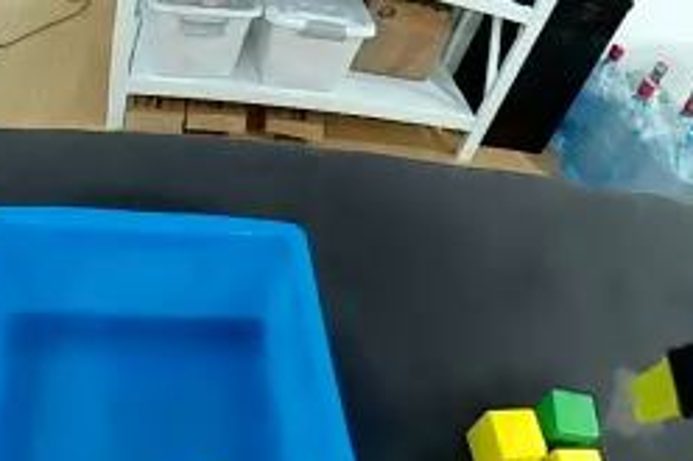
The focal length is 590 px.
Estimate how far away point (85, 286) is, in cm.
26.9
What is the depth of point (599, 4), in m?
1.636
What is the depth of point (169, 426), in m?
0.267
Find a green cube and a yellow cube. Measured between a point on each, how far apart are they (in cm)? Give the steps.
Green cube: pixel (565, 414), depth ≈ 34.2 cm
Yellow cube: pixel (504, 437), depth ≈ 31.4 cm
Difference across the image ≈ 4.1 cm
Depth difference = 34.2 − 31.4 = 2.8 cm
Total distance = √(difference across the image² + depth difference²) = √(4.1² + 2.8²) = 5.0 cm
